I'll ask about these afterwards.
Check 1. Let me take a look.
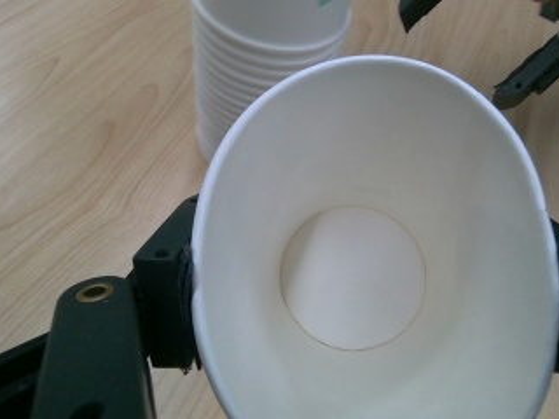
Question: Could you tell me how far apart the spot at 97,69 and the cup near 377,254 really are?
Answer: 240 mm.

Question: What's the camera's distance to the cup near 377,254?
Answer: 127 mm.

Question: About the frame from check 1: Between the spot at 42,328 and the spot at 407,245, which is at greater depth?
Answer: The spot at 42,328.

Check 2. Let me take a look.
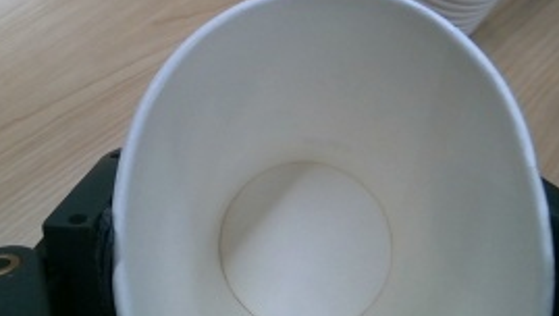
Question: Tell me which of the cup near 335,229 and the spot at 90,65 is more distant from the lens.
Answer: The spot at 90,65.

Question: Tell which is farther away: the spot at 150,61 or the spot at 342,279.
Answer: The spot at 150,61.

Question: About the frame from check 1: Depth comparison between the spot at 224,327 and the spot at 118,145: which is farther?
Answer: The spot at 118,145.

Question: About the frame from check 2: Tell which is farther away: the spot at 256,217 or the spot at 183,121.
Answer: The spot at 256,217.

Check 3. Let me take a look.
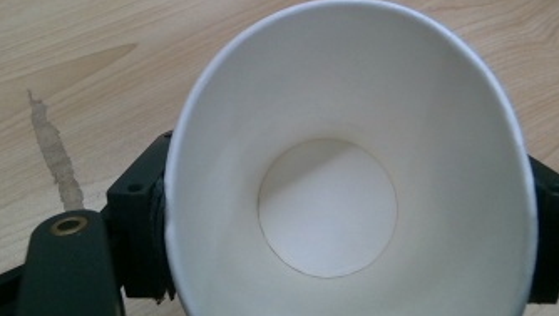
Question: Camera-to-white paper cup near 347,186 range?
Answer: 135 mm.

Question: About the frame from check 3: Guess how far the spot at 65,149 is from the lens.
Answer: 161 mm.

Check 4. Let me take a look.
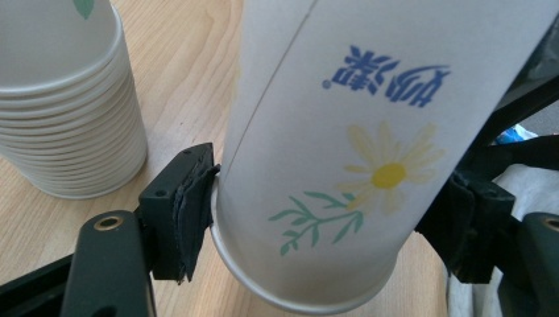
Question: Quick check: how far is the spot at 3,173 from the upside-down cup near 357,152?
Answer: 215 mm.

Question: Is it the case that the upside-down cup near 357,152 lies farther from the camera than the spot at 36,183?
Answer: No.

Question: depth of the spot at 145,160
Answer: 199 mm.

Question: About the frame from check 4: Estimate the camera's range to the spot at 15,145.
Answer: 125 mm.

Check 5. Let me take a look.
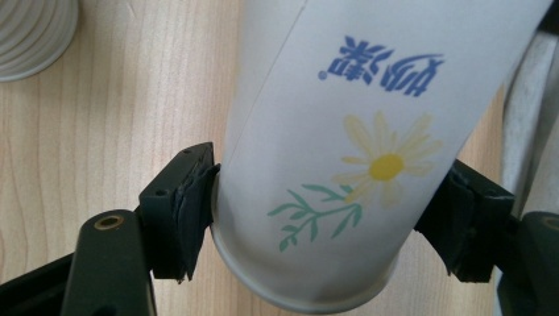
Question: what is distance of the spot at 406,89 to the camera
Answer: 49 mm.

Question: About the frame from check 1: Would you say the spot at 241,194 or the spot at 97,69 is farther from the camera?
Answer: The spot at 97,69.

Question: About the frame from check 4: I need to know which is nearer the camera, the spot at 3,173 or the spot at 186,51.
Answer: The spot at 3,173.

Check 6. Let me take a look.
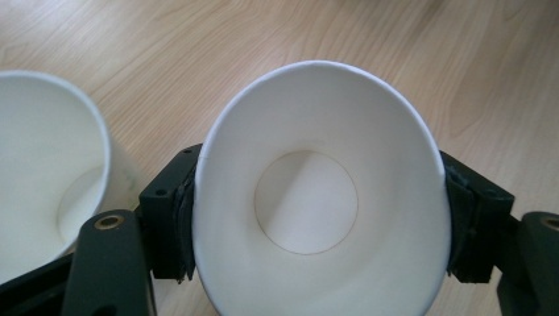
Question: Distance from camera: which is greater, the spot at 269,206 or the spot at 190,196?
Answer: The spot at 269,206.

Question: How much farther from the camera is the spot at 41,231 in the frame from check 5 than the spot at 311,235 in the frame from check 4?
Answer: 64 mm.

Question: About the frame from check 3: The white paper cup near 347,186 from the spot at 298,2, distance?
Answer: 114 mm.

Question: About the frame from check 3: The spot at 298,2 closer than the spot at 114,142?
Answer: No.

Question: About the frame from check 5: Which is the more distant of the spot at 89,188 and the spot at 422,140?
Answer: The spot at 89,188.

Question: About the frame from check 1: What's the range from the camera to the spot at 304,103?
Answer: 84 mm.

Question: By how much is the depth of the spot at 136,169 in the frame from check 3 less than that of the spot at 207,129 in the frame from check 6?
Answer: 107 mm.

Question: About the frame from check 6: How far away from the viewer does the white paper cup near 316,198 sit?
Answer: 138 mm.

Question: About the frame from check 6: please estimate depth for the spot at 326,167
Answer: 140 mm.

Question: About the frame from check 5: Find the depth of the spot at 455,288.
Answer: 157 mm.

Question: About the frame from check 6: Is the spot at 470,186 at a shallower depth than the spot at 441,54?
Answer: Yes.

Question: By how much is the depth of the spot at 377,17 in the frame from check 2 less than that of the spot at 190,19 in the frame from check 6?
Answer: 129 mm.

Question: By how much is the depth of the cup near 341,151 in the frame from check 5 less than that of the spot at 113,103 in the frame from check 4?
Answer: 81 mm.

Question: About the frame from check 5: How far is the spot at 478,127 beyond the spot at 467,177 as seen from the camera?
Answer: 89 mm.

